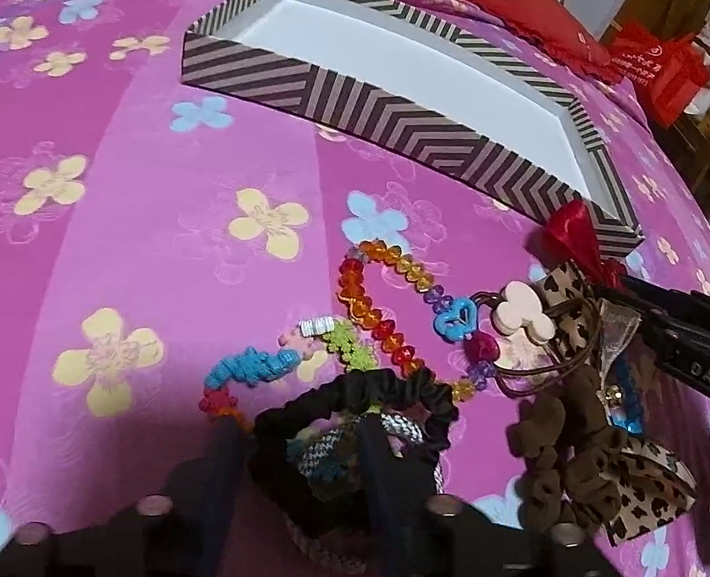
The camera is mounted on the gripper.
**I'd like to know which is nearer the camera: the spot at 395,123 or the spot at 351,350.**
The spot at 351,350.

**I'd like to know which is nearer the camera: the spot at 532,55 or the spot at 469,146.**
The spot at 469,146.

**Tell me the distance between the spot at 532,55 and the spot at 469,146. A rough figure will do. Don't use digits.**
Fifty-one centimetres.

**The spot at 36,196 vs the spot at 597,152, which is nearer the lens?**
The spot at 36,196.

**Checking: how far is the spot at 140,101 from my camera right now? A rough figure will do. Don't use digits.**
Twenty centimetres.

